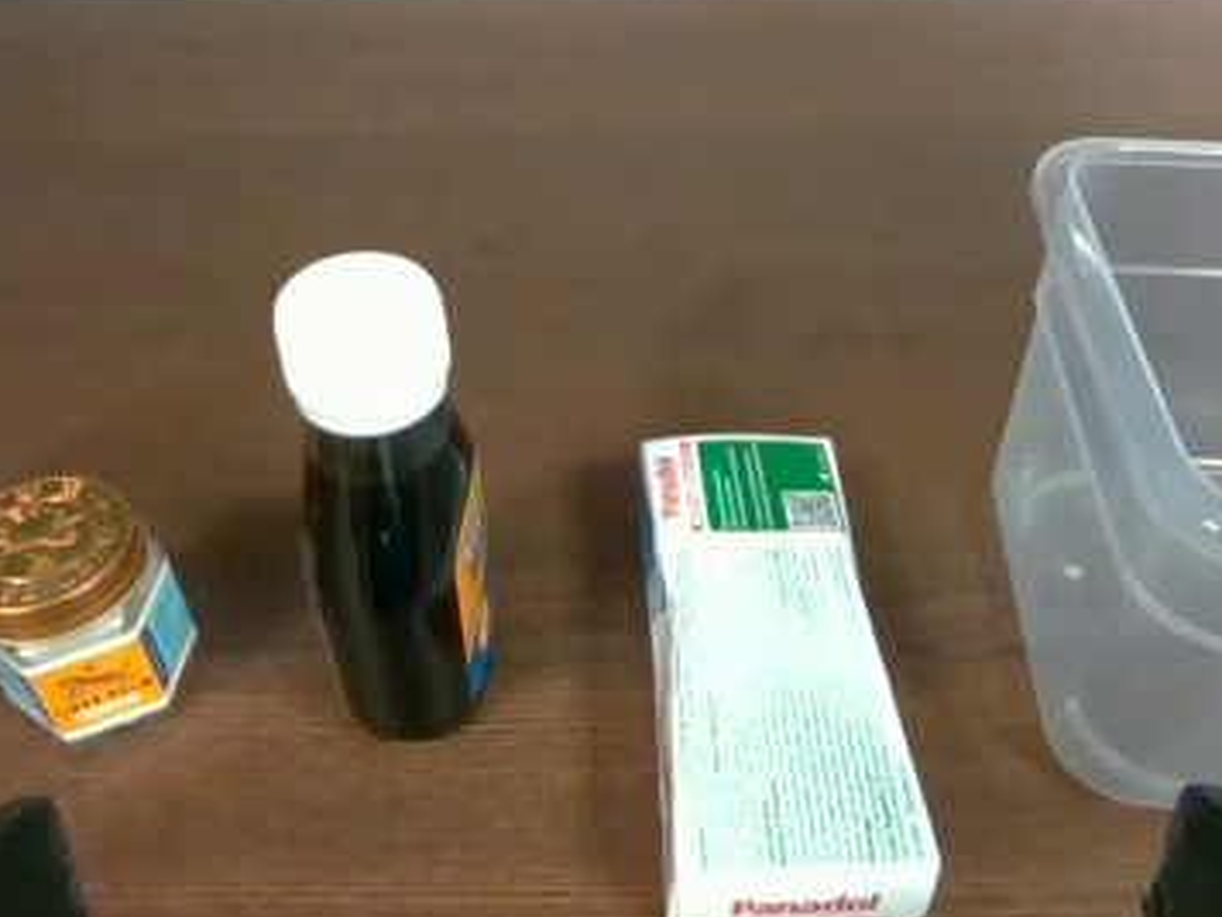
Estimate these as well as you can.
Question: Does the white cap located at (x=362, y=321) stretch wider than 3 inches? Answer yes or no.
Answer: no

